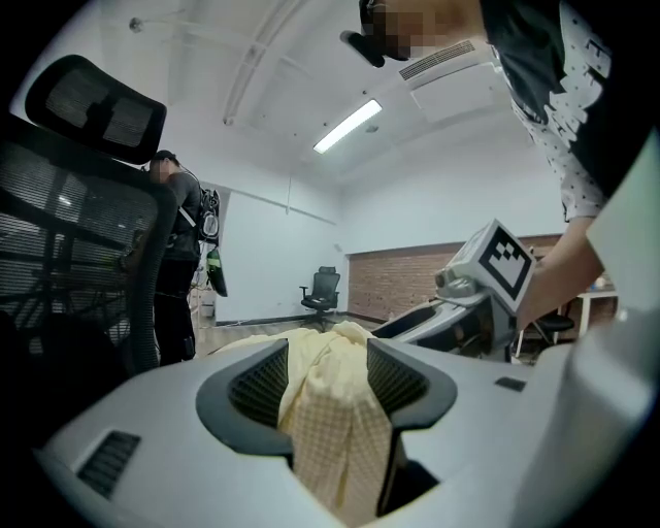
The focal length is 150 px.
How long would a straight line from the surface at 339,289 to the surface at 231,266 be, in m?

2.35 meters

The surface at 339,289 and the surface at 326,119: which is further from the camera?

the surface at 339,289

Need to know if the surface at 231,266 is further from the camera than the surface at 357,274. Answer yes or no.

no

how far away is the surface at 267,282 from the camera in this shot
(in m)

2.64 meters

The surface at 204,152 — depth, in m?

1.85 meters

